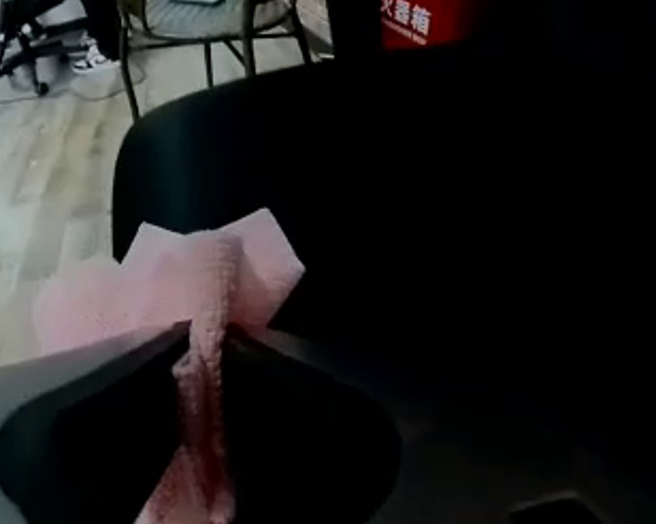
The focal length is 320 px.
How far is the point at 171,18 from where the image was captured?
22.51 inches

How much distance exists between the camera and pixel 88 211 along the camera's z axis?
722 millimetres

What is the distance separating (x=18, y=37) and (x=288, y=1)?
66.21 inches

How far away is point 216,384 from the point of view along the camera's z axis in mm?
106

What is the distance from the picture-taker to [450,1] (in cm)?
45.7

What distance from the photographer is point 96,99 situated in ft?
3.430

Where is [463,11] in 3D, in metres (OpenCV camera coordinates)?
(0.282, -0.411, 0.481)

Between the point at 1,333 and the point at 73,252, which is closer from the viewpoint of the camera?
the point at 1,333

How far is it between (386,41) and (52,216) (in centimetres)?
102.1

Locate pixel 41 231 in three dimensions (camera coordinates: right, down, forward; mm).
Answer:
(-772, -31, 656)

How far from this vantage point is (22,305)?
551mm

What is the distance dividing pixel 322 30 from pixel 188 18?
3.296ft

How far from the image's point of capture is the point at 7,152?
776mm

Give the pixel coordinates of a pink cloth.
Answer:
[205, 277]

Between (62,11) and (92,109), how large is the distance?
5.772 feet

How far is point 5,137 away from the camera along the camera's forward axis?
2.669 ft
